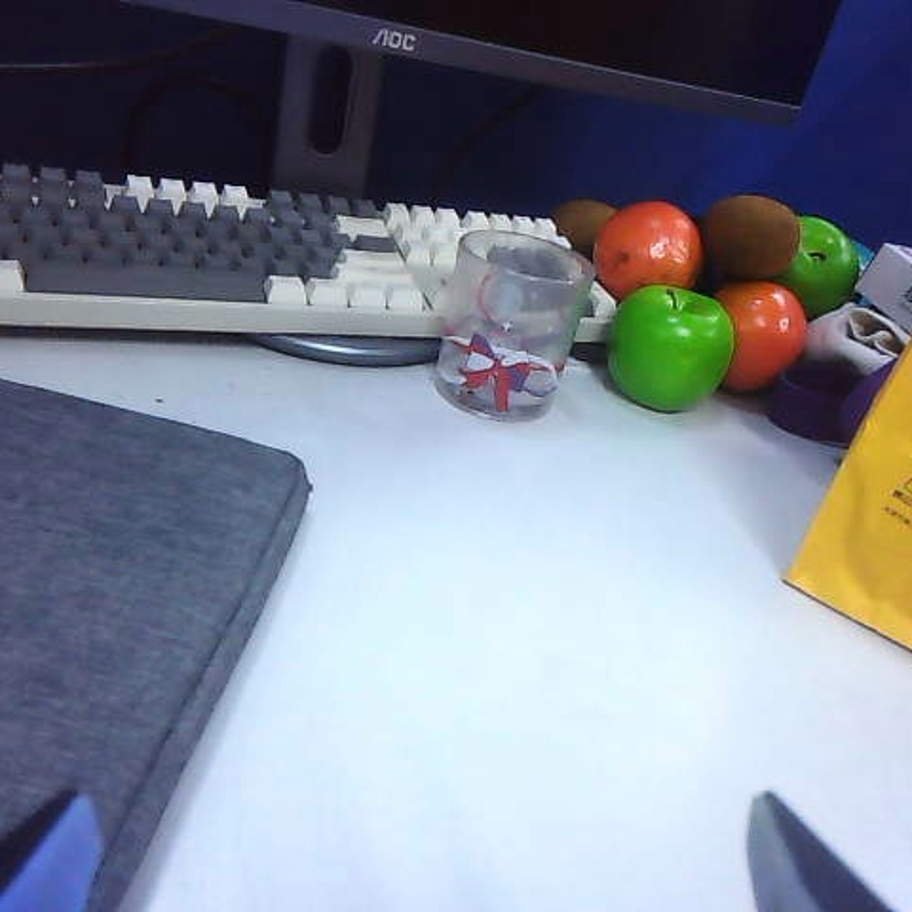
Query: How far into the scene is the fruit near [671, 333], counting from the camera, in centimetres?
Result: roughly 53.7 cm
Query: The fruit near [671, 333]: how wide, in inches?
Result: roughly 3.1 in
